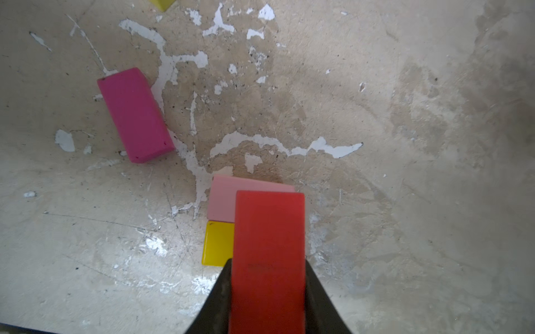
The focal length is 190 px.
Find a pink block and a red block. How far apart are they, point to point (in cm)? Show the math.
Pink block: pixel (134, 110), depth ≈ 13.6 cm
Red block: pixel (268, 260), depth ≈ 7.4 cm
Offset in the image plane ≈ 12.0 cm
Depth offset = 13.6 - 7.4 = 6.2 cm
Total distance = √(offset in the image plane² + depth offset²) = √(12.0² + 6.2²) = 13.5 cm
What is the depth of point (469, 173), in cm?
20.3
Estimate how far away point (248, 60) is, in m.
0.167
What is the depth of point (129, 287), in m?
0.144
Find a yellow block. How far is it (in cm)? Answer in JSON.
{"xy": [218, 249], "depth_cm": 12.7}
